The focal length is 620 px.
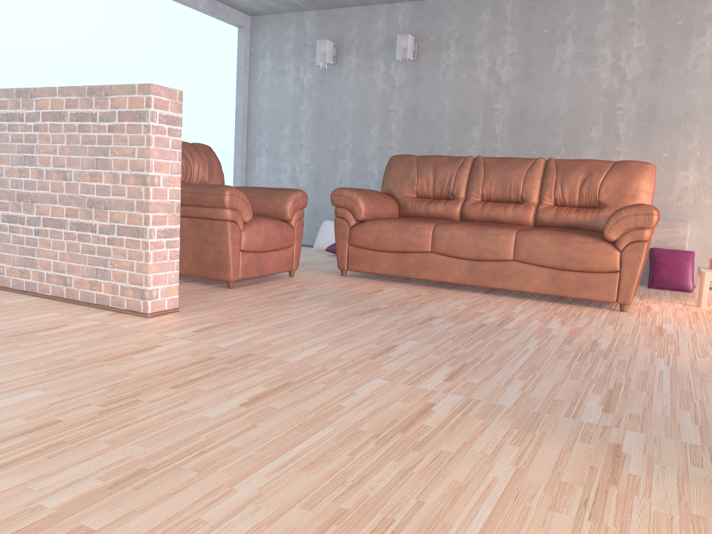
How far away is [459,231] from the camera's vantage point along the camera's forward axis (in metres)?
4.11

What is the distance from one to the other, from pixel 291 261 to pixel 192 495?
3.10 meters

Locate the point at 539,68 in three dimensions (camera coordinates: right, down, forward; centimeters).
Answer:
(162, -176, 546)

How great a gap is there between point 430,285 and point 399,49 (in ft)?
8.68

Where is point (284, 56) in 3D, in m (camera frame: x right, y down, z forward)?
(-0.77, -2.26, 6.63)

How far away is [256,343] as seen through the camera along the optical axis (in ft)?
8.19

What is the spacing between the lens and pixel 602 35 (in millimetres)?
5210

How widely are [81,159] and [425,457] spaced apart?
2305 mm

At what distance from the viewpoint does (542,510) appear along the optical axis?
1286 millimetres

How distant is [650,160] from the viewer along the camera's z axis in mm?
5127

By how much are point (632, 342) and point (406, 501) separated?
2023 millimetres

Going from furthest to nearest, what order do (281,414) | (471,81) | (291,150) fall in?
(291,150)
(471,81)
(281,414)

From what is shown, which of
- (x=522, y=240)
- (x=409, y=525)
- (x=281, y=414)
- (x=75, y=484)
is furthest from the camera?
(x=522, y=240)

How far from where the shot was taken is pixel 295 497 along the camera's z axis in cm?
128

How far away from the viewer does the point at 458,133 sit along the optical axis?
19.2 feet

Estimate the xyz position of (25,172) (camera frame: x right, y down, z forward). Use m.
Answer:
(-1.69, -0.48, 3.16)

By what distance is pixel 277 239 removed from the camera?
13.4 feet

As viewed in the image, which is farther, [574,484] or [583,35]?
[583,35]

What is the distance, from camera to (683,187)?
504 cm

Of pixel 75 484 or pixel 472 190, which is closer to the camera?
pixel 75 484

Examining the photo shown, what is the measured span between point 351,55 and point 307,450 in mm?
5425

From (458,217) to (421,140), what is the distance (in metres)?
1.53

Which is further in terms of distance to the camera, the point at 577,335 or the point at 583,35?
the point at 583,35
